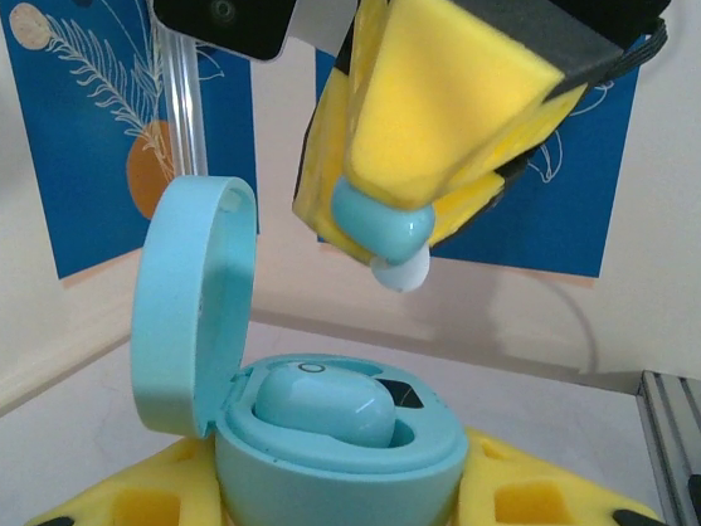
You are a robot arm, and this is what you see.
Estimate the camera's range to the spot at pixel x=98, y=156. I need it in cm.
I'd estimate 68.9 cm.
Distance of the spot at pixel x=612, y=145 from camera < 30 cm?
no
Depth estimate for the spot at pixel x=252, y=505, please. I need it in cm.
6.4 cm, roughly.
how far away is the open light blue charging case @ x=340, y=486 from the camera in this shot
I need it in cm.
It's roughly 5.9 cm from the lens.
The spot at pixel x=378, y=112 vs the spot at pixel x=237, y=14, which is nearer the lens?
The spot at pixel x=378, y=112 is nearer the lens.
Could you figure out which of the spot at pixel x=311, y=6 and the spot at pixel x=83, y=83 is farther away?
The spot at pixel x=83, y=83 is the more distant one.
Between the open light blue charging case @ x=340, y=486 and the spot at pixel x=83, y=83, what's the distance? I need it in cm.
approx 74.1 cm
